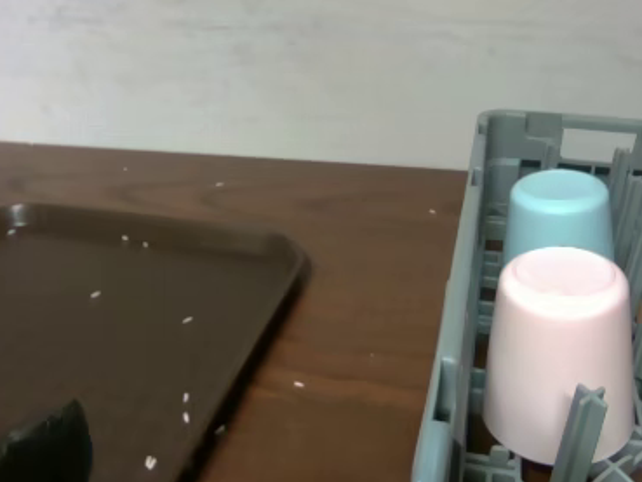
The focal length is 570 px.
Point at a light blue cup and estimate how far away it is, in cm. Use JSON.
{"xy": [559, 214], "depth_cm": 30.5}
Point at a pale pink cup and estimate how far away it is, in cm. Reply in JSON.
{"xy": [559, 348], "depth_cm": 23.6}
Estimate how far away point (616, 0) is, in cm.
52.0
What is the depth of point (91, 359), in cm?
34.6
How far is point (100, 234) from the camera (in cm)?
47.9
